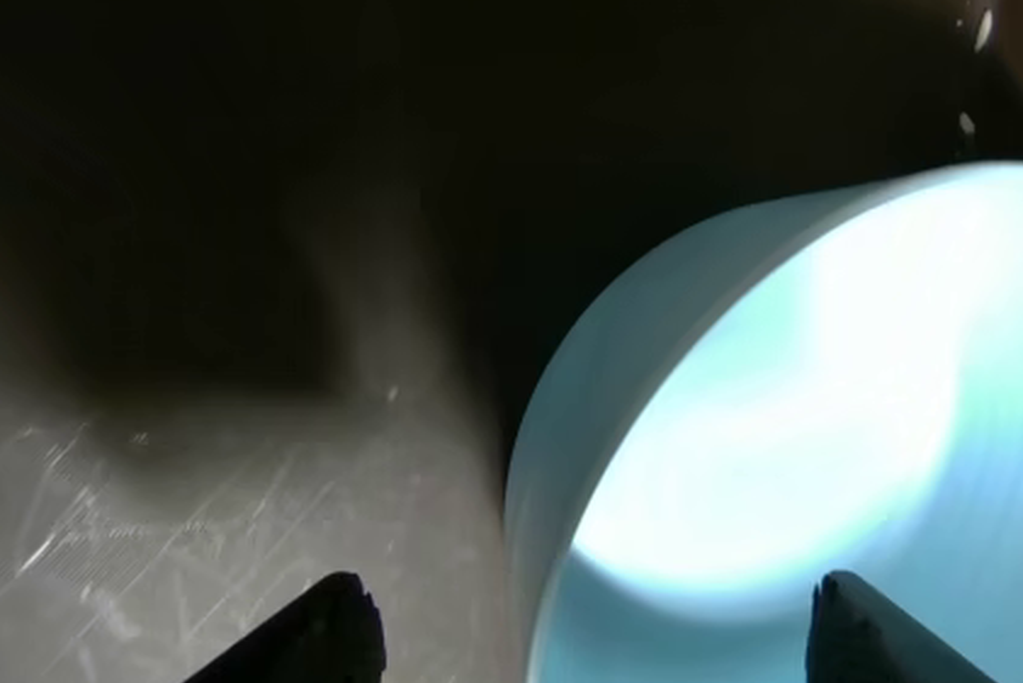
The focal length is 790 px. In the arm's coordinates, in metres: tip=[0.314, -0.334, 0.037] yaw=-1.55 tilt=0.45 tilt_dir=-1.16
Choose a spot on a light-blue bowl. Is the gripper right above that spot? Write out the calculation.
Light-blue bowl: pixel (880, 385)
Going straight down, the gripper lands at: (477, 477)
Gap right in the picture ~ 0.079 m
Gap up in the picture ~ 0.007 m
Picture right, in the arm's axes = (cos(yaw), sin(yaw)) = (cos(-1.55), sin(-1.55)) = (0.021, -1.000)
Picture up, in the arm's axes = (-sin(yaw), cos(yaw)) = (1.000, 0.021)
Move = gap right * picture right + gap up * picture up = 0.079 * (0.021, -1.000) + 0.007 * (1.000, 0.021) = (0.009, -0.079) m
Target = tip + move = (0.314, -0.334) + (0.009, -0.079) = (0.323, -0.413) m
Distance to move = sqrt(0.009**2 + (-0.079)**2) = 0.080 m
Lined up (within 0.02 m)? 0.080 >= 0.02, so no
